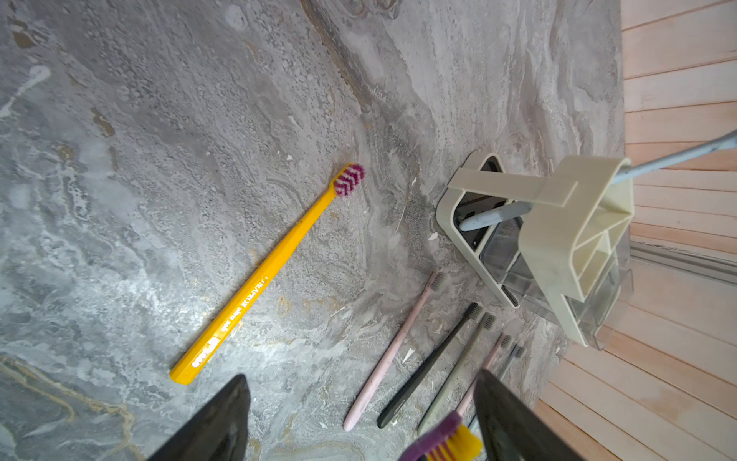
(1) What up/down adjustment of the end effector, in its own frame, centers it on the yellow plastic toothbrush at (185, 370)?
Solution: down 0.054 m
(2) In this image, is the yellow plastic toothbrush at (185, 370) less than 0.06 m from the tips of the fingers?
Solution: no
